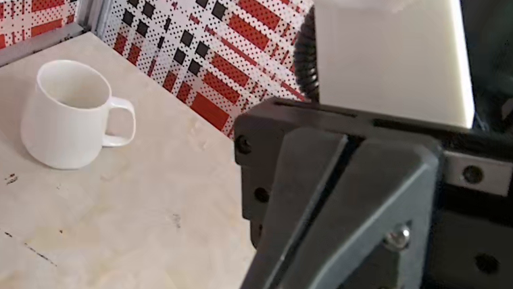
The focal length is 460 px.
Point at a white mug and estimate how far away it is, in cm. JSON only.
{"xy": [61, 131], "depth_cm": 49.4}
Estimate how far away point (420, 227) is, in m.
0.133
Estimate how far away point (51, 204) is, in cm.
49.7
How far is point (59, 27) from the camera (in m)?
0.748
